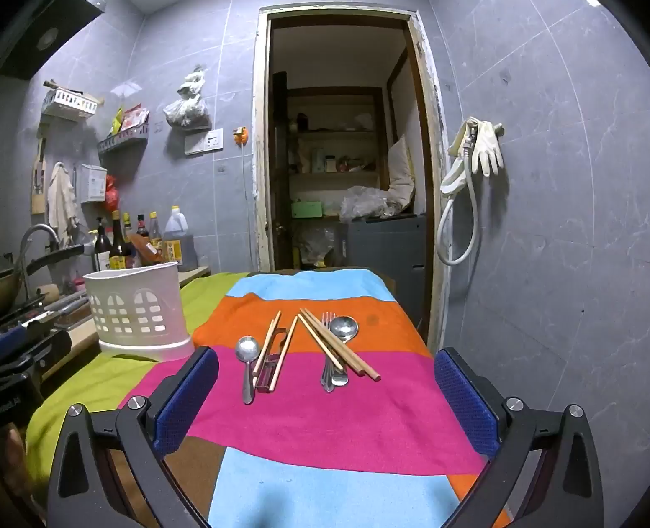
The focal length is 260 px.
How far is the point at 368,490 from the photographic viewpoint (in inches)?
4.80

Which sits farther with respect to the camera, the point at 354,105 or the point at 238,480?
the point at 354,105

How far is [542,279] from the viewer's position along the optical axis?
0.524m

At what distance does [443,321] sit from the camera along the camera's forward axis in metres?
1.015

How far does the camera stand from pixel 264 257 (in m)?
0.965

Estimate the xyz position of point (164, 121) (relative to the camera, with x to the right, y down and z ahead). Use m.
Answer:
(-0.692, -0.627, 0.830)

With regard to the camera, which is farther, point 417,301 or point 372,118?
point 372,118

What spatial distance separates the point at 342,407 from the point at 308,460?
2.69 inches

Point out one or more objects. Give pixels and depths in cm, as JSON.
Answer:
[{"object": "spoon", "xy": [248, 362], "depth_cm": 29.9}, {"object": "colour-block cloth", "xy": [318, 412], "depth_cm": 20.8}, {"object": "fork", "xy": [328, 377], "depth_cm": 25.9}]

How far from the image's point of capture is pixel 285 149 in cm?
168.1

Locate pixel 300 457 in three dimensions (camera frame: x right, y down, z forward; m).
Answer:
(-0.018, 0.147, 0.155)

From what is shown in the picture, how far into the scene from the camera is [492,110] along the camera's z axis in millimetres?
633

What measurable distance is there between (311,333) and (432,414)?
21.8 cm

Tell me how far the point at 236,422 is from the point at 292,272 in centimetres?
53.0

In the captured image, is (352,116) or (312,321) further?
(352,116)

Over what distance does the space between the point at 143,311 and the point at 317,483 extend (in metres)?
0.289

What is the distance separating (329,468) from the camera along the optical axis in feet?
0.470

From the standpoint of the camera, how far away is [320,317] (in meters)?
0.426
